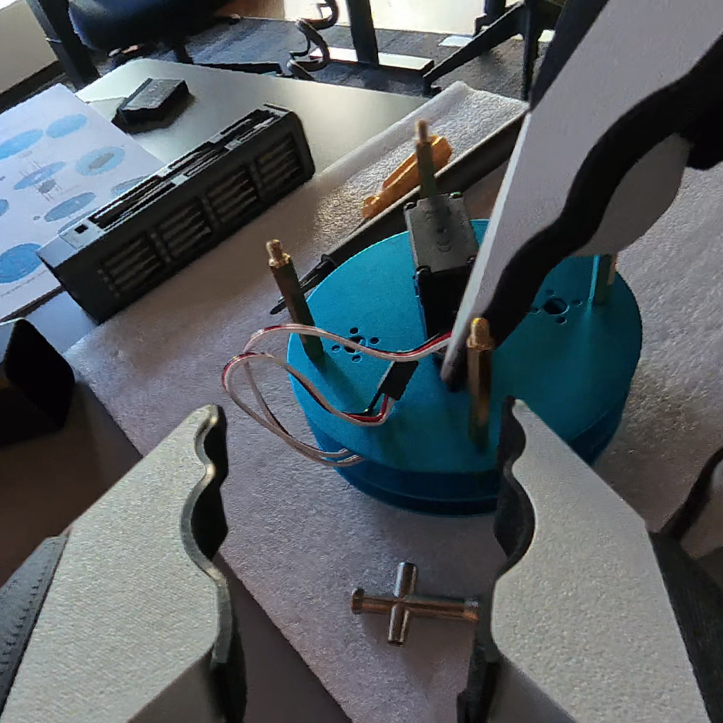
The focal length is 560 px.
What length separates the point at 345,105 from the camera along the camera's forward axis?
45.0 cm

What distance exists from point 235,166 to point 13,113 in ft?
1.10

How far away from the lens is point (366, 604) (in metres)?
0.17

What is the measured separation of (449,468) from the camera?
16.1 cm

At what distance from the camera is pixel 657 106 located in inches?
4.61

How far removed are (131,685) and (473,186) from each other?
12.36 inches

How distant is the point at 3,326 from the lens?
269 mm

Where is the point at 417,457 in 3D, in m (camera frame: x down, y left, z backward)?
(0.031, -0.017, -0.166)

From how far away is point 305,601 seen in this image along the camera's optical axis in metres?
0.18

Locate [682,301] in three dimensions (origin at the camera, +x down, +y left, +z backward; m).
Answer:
(-0.022, -0.134, -0.239)

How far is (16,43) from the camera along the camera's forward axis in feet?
9.57

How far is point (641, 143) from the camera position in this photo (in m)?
0.13

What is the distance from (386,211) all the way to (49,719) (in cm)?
27.8

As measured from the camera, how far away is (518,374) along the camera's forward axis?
180mm

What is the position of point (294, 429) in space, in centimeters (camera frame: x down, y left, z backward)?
(3.2, 2.8, -23.7)

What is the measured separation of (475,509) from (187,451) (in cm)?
10.2
